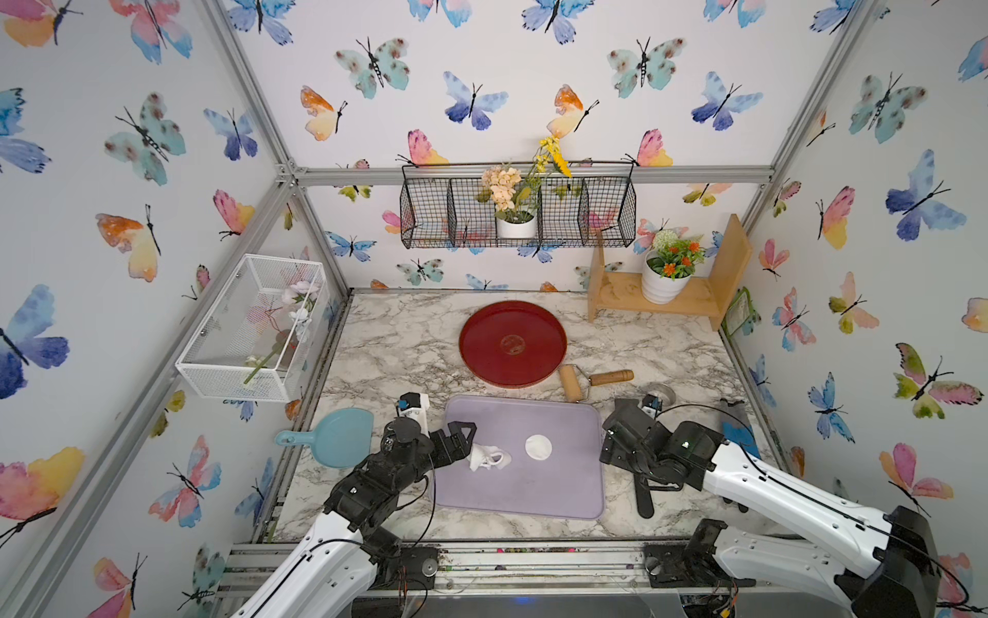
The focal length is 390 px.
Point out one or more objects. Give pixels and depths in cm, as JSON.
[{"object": "wooden shelf", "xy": [622, 293], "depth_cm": 113.0}, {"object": "red round tray", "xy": [511, 343], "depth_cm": 110.5}, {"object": "white ribbed flower pot", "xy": [657, 289], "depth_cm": 105.9}, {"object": "pink artificial flower stem", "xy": [301, 320], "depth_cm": 71.7}, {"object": "teal plastic scoop", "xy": [338, 438], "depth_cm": 92.1}]
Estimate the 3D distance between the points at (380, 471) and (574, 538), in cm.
44.4
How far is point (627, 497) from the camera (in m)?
0.845
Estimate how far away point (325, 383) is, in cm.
102.7
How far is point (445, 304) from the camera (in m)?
1.210
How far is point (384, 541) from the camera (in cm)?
66.3
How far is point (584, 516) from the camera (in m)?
0.807
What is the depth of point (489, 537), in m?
0.790
